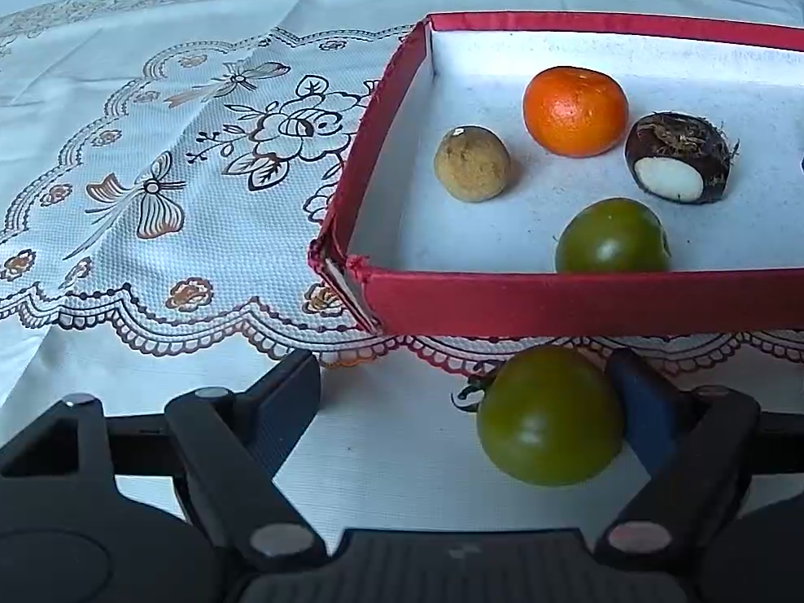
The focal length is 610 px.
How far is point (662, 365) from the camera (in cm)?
16.7
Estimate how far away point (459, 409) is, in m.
0.159
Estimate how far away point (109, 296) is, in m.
0.193
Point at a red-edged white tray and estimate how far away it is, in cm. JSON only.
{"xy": [787, 251], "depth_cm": 20.2}
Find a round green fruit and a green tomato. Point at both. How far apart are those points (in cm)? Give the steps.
Round green fruit: pixel (615, 233), depth ≈ 16.9 cm
Green tomato: pixel (548, 412), depth ≈ 12.3 cm
Difference across the image ≈ 4.4 cm
Depth difference = 16.9 - 12.3 = 4.6 cm
Straight-line distance = sqrt(difference across the image^2 + depth difference^2) = sqrt(4.4^2 + 4.6^2) = 6.4 cm
